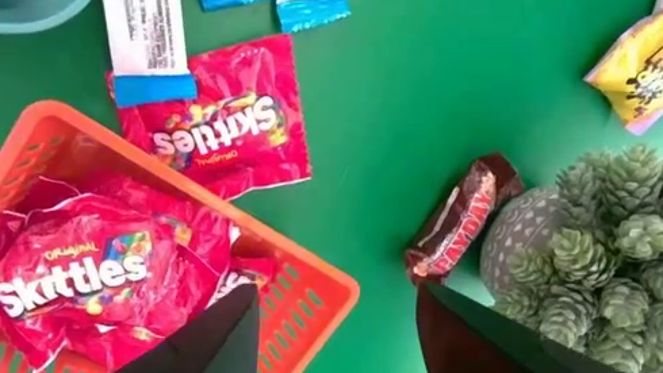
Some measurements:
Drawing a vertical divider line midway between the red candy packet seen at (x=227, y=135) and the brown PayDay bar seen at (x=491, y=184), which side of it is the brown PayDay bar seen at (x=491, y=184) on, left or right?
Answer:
Right
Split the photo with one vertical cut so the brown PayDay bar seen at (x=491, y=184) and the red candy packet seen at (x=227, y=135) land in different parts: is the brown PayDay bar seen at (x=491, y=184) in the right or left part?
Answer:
Right
